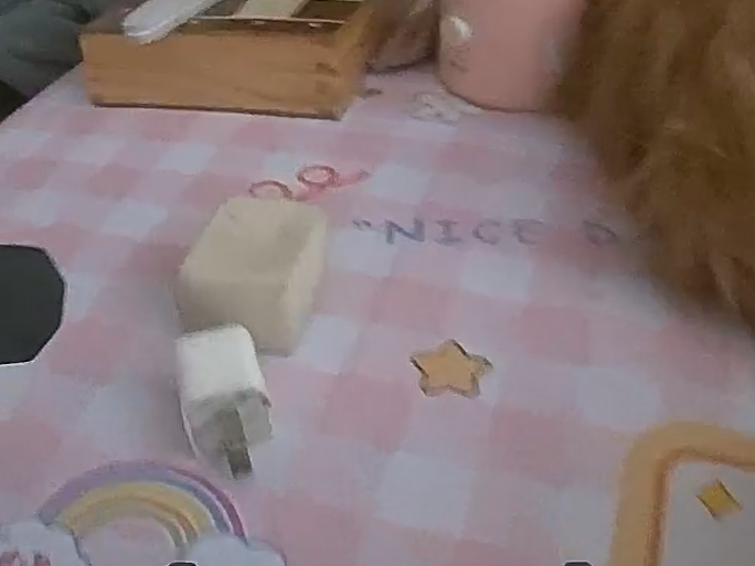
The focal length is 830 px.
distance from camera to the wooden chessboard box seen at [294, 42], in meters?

0.382 meters

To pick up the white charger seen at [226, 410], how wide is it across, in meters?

0.026 meters

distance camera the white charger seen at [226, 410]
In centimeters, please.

24.2 centimeters

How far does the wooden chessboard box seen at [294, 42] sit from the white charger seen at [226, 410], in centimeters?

22.4 centimeters

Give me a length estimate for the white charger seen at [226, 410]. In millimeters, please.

47 millimeters

